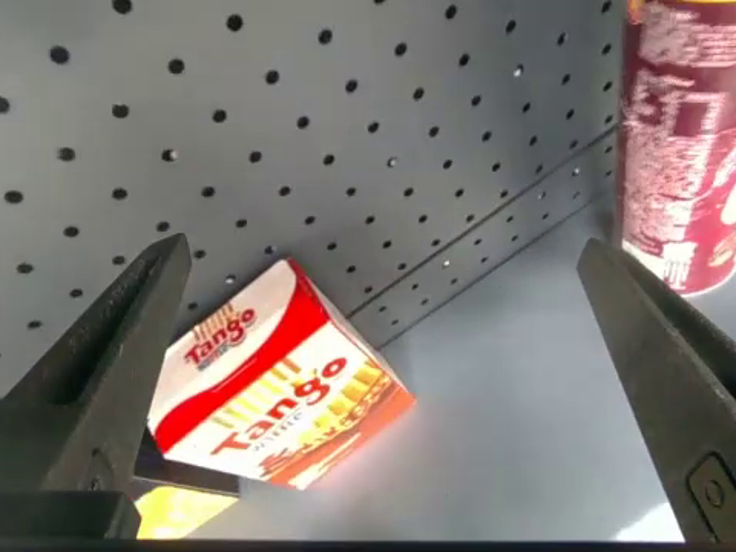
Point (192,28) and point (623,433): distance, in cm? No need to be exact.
29 cm
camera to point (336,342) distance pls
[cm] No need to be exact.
24 cm
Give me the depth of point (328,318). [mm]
231 mm
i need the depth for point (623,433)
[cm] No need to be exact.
28 cm
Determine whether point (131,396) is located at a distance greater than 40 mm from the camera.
yes
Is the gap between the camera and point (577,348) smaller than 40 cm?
yes
